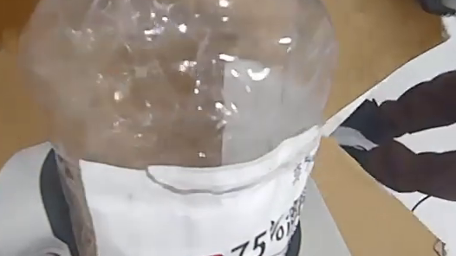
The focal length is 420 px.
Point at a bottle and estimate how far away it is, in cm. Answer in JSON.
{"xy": [179, 54], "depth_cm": 6.4}
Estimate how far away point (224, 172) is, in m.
0.069
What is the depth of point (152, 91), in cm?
6.5
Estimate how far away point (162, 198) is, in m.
0.071
